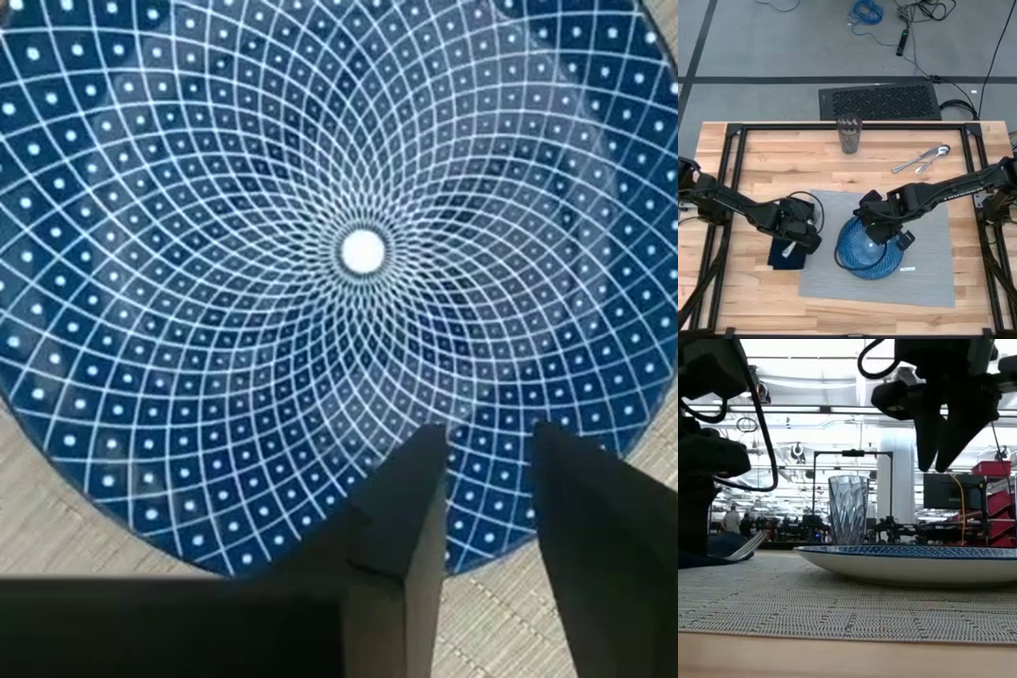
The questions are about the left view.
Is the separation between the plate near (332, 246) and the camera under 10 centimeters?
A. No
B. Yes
A
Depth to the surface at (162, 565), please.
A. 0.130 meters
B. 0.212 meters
B
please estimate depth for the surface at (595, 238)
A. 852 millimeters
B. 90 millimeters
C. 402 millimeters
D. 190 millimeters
D
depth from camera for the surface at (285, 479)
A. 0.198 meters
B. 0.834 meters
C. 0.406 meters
A
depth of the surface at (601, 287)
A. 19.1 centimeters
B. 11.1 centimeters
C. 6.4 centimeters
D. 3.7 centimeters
A
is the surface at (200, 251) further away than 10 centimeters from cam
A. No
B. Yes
B
